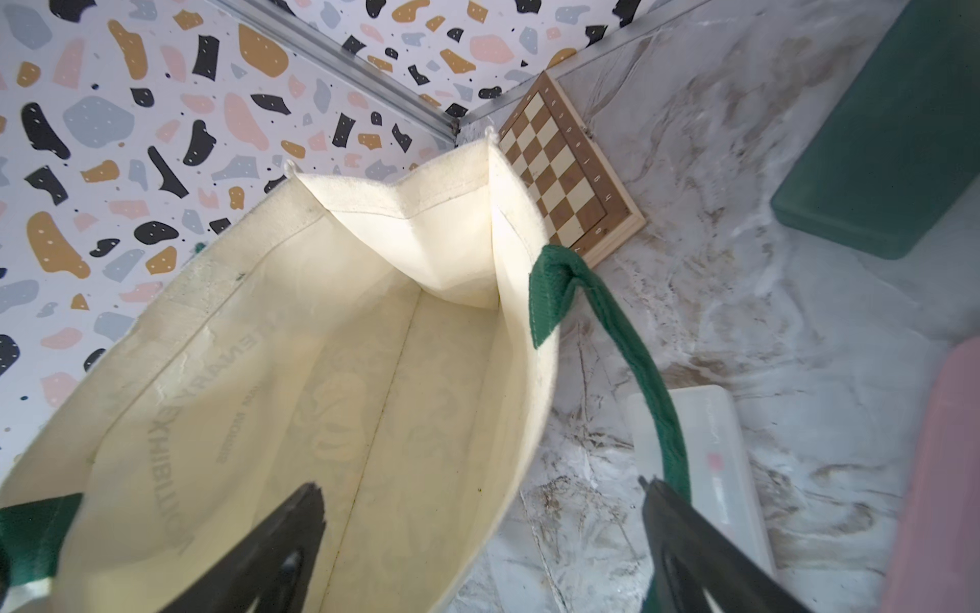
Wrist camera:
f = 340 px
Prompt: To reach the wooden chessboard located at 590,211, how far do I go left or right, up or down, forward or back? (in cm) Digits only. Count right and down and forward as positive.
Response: [10.0, -1.5, 26.9]

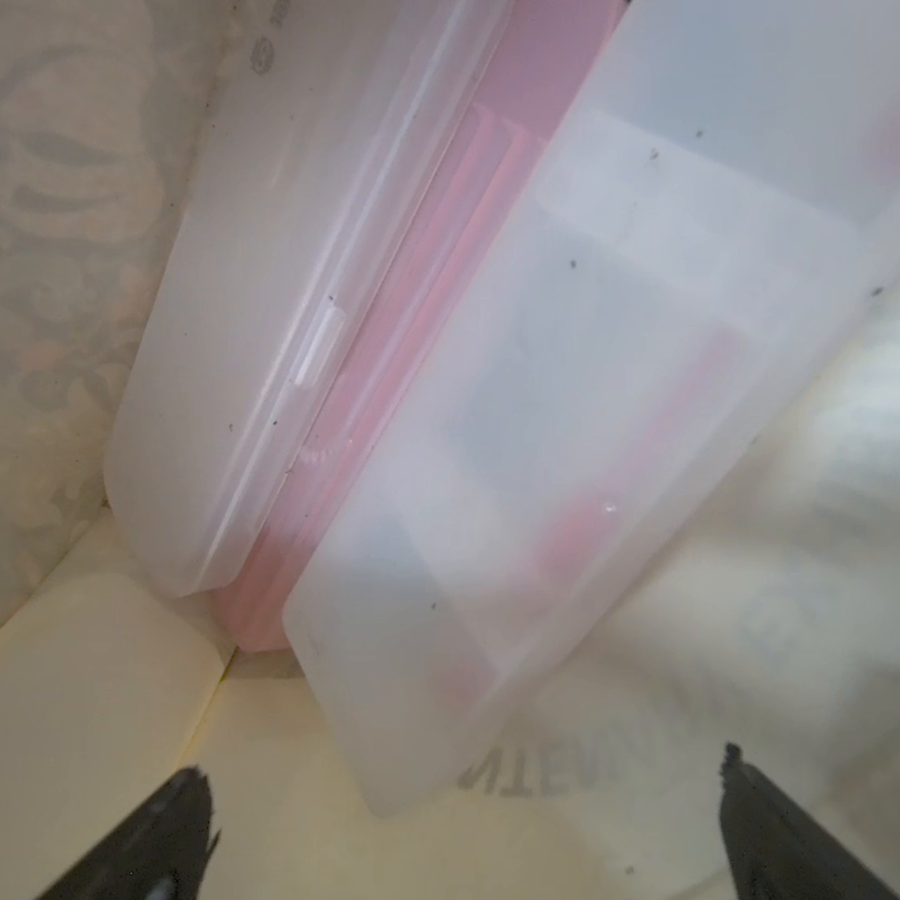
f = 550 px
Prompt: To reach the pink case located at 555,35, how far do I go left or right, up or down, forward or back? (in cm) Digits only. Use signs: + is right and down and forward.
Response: [2.0, -11.8, 9.6]

